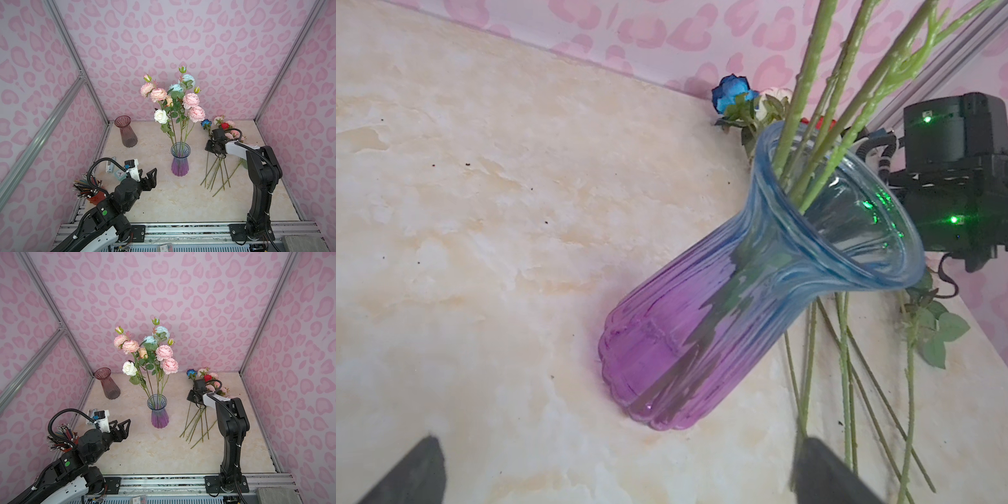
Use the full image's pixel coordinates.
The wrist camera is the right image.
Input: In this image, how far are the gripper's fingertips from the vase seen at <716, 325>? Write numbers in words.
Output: Eighteen centimetres.
